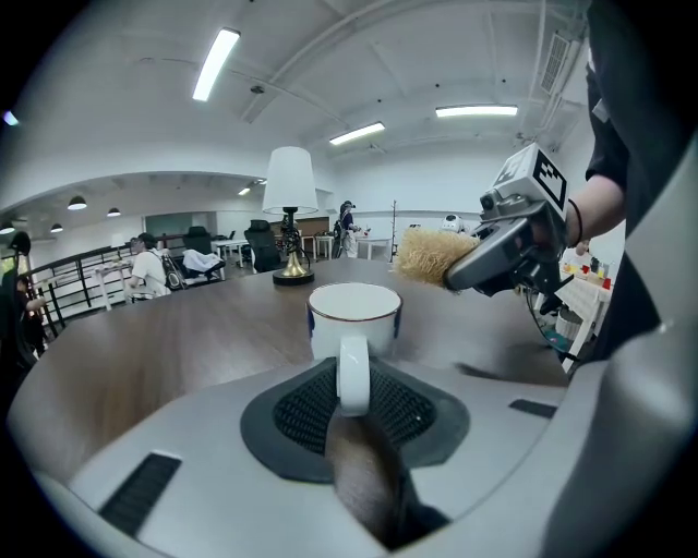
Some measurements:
Seen from the camera, of pixel (253, 241) and pixel (304, 142) the further one is pixel (304, 142).
Seen from the camera, of pixel (221, 374) and pixel (400, 184) the further one is pixel (400, 184).
Seen from the camera, of pixel (293, 287) and pixel (382, 388) the further one is pixel (293, 287).
Pixel (224, 296) lies at roughly thirty-five centimetres from the camera.
